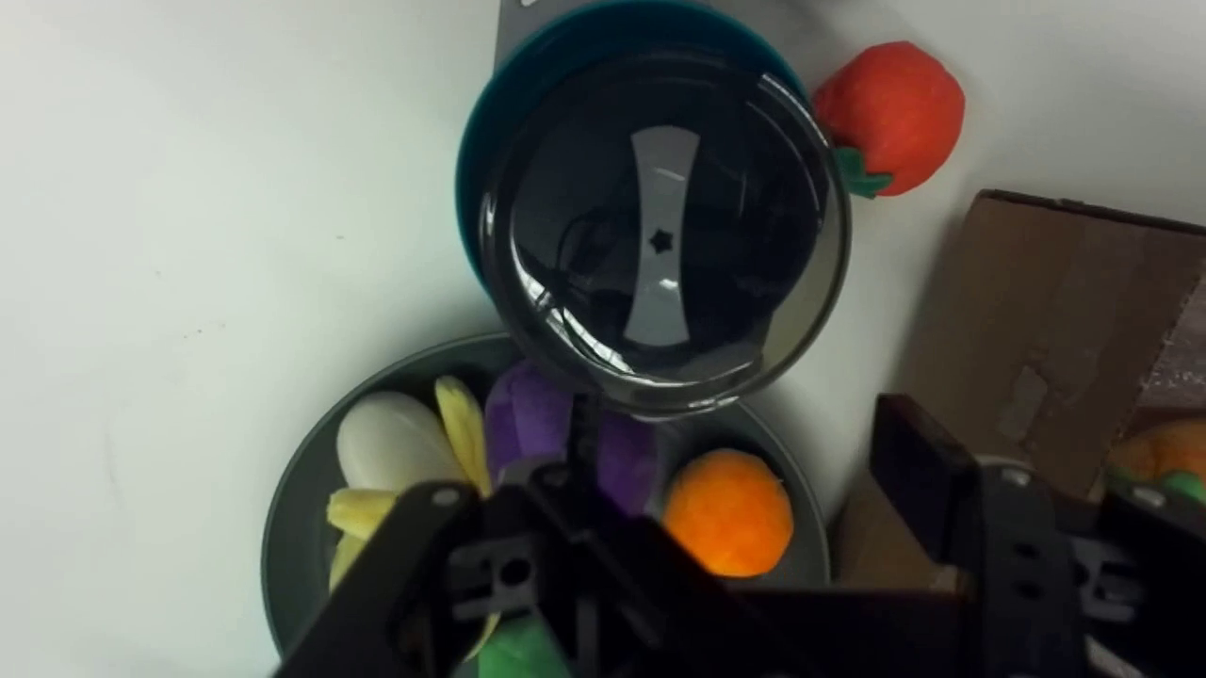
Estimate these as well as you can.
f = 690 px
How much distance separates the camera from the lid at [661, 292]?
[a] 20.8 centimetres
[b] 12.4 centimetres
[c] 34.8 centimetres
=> [a] 20.8 centimetres
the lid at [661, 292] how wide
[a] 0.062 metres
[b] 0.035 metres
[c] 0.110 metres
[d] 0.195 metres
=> [c] 0.110 metres
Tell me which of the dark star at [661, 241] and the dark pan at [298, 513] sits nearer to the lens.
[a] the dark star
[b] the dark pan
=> [a] the dark star
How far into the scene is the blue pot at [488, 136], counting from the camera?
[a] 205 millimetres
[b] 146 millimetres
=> [a] 205 millimetres
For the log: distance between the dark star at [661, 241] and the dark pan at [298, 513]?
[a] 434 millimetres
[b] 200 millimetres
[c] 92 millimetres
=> [b] 200 millimetres
